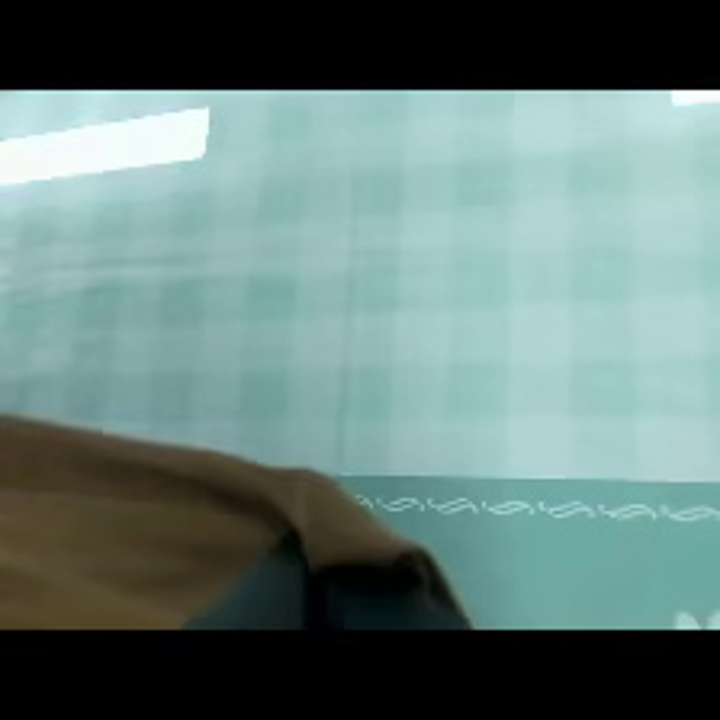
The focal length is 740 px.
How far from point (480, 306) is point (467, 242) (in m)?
0.05

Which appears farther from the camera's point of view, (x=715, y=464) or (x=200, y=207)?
(x=200, y=207)

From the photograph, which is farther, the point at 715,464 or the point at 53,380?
the point at 53,380

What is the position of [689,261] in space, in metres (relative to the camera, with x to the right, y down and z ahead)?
(0.240, -0.088, 0.471)

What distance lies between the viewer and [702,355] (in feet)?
1.50

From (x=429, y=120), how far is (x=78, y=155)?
1.044 feet

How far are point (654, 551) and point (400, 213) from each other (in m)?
0.29

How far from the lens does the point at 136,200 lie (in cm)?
63.4

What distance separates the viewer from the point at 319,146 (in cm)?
58.9

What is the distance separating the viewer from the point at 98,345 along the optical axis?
610 mm

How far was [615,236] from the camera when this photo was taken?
1.614 feet

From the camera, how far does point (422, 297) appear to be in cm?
52.7

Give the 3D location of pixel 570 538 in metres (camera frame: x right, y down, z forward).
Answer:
(0.159, 0.085, 0.455)

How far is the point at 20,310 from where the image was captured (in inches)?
25.37

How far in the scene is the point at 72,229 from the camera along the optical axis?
649mm

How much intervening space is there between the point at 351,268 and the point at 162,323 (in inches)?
6.35

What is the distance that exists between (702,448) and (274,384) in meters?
0.28

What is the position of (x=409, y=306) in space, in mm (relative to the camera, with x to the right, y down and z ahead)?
(70, -67, 529)

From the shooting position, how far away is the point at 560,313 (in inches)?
19.41

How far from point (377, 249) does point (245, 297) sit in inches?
4.29
